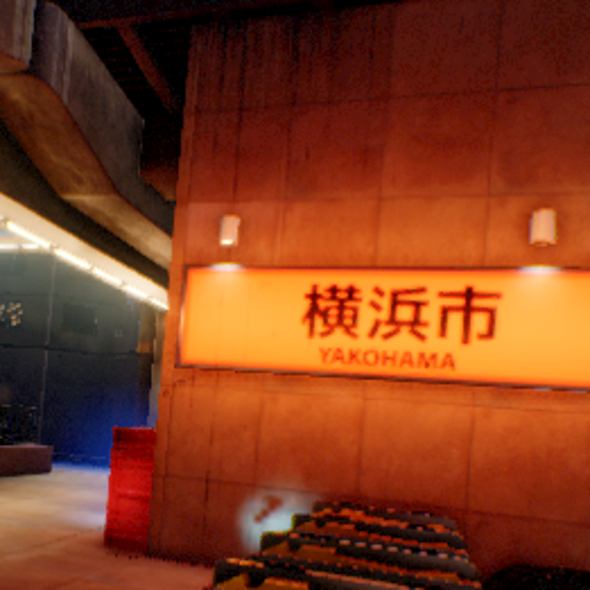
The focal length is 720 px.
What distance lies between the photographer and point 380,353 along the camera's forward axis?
11.1 meters

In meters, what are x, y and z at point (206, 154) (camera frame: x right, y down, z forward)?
(-1.53, -2.27, 12.29)

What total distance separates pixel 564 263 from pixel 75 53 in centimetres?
876

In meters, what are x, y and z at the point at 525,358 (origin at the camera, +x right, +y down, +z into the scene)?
(3.03, 0.94, 10.76)

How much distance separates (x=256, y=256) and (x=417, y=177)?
260 cm

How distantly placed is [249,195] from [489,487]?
5668 mm

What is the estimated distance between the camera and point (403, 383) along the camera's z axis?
36.5 feet

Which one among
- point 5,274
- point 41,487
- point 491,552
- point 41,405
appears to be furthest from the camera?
point 5,274

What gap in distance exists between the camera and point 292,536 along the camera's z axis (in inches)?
270

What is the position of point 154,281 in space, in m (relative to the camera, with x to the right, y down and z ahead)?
(-4.23, -0.39, 21.44)

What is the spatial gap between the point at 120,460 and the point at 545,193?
24.6 ft

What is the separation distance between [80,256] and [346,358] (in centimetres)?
964

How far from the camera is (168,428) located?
453 inches

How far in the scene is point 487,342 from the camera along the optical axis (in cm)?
1087

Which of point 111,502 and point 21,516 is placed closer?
point 111,502

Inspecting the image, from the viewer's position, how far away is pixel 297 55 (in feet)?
40.5

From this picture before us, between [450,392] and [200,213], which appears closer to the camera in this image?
[450,392]

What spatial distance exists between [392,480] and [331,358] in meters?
1.99

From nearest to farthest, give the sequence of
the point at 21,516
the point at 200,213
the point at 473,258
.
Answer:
the point at 473,258, the point at 200,213, the point at 21,516

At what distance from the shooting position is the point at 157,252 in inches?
792

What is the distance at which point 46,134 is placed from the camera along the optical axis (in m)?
13.4

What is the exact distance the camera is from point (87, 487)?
20.0m
